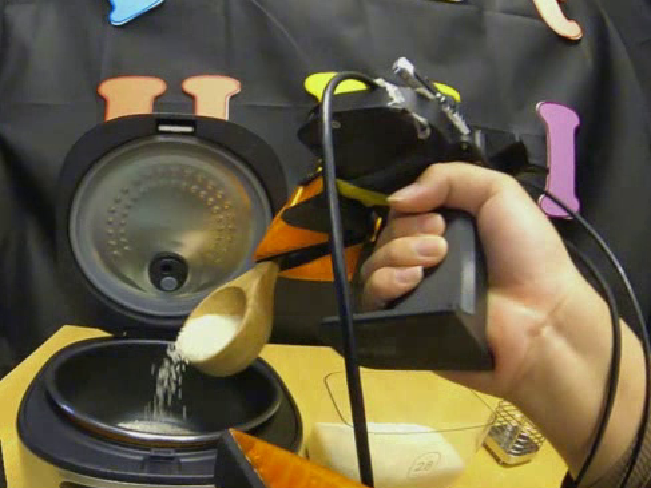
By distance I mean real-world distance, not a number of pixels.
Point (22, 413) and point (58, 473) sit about 6 cm from each other.
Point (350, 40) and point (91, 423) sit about 89 cm from each other.
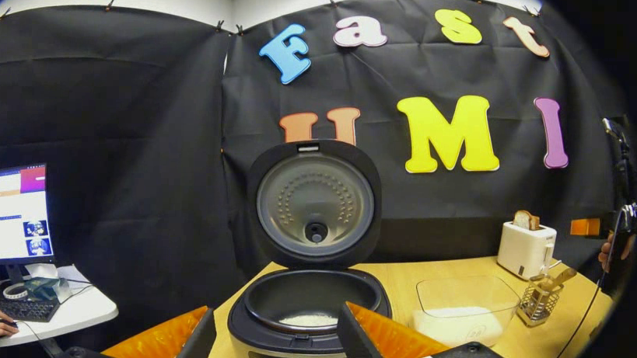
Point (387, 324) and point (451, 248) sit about 78 cm from each other.
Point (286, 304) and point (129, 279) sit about 67 cm from each other.
